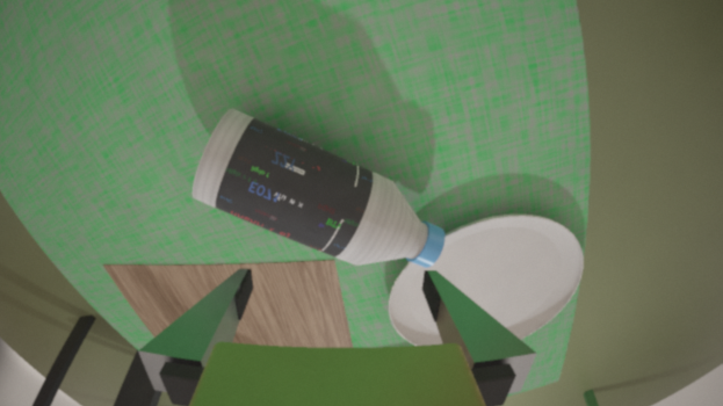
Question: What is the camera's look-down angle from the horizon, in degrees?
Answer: 56

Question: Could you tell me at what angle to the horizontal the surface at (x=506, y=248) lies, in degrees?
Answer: 0

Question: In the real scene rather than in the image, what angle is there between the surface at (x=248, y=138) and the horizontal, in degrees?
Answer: 64

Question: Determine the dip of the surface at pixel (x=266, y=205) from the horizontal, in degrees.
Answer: 4

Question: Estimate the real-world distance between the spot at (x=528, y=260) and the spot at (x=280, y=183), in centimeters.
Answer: 23

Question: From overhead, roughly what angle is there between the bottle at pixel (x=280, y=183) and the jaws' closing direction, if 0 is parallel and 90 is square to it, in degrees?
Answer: 25

